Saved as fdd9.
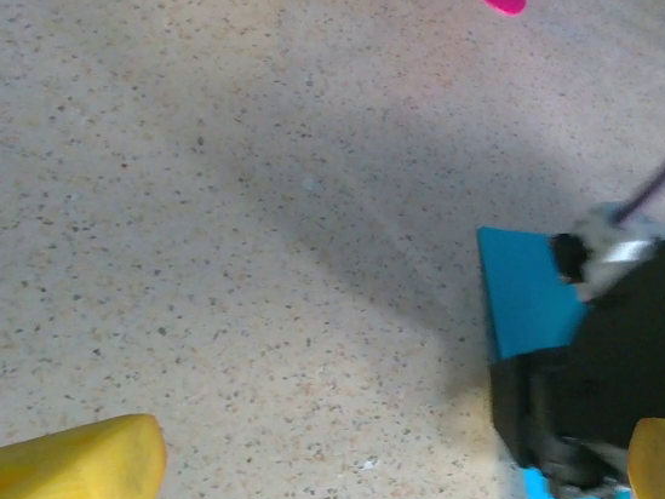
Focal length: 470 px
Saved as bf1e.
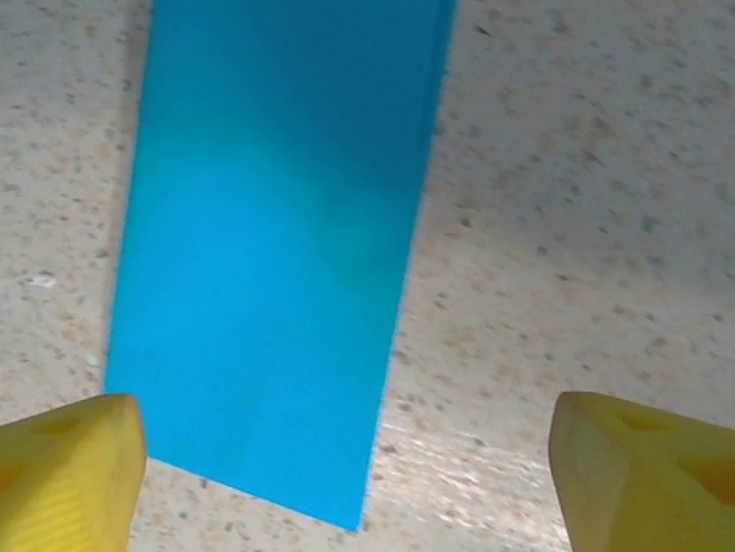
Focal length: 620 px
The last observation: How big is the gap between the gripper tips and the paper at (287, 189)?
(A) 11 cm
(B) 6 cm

(A)

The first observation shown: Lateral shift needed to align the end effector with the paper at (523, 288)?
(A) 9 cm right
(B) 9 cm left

(A)

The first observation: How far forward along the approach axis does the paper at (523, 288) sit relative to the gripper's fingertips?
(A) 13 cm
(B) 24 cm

(B)

